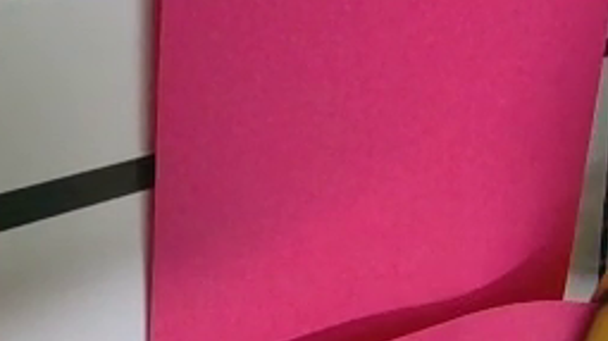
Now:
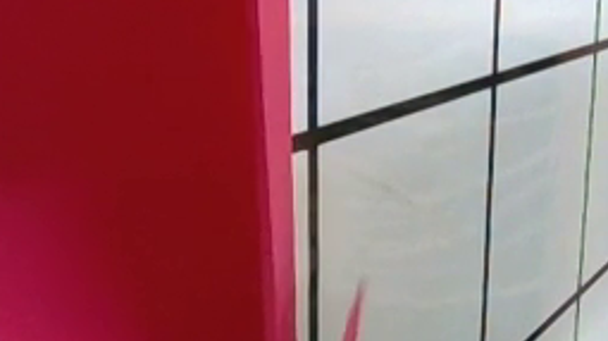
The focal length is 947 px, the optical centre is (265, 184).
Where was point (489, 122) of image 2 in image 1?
out of view
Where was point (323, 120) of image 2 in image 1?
out of view
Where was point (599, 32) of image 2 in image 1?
out of view
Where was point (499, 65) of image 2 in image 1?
out of view
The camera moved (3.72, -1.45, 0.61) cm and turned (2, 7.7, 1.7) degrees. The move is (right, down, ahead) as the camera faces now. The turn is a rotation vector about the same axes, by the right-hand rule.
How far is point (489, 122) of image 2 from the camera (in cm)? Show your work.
In image 1: out of view, so can't triangulate
Depth by eye ~ 28.3 cm
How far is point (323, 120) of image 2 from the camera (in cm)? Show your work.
In image 1: out of view, so can't triangulate
Depth by eye ~ 20.5 cm
